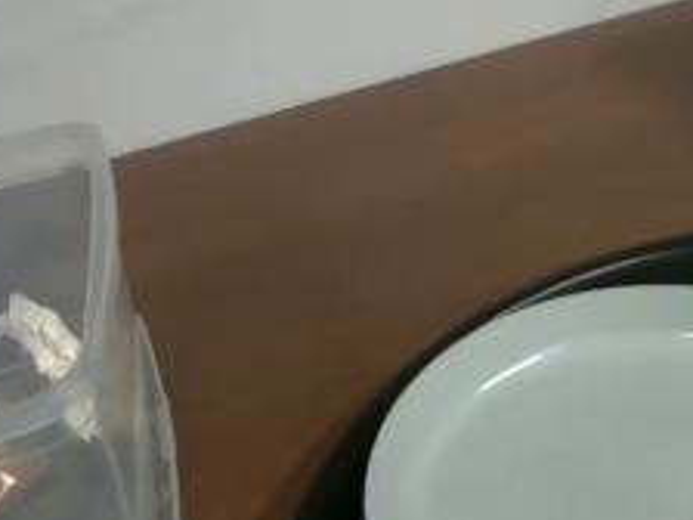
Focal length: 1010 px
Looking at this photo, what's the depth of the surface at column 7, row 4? About 56.8 centimetres.
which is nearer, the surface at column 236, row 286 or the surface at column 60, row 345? The surface at column 60, row 345.
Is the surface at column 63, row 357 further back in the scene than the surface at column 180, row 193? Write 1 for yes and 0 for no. 0
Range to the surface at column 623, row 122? About 55.9 centimetres.
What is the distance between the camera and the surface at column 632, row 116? About 56.4 centimetres.
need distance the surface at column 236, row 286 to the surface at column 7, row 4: About 22.5 centimetres.
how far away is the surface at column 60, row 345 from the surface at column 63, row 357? About 0.5 centimetres.
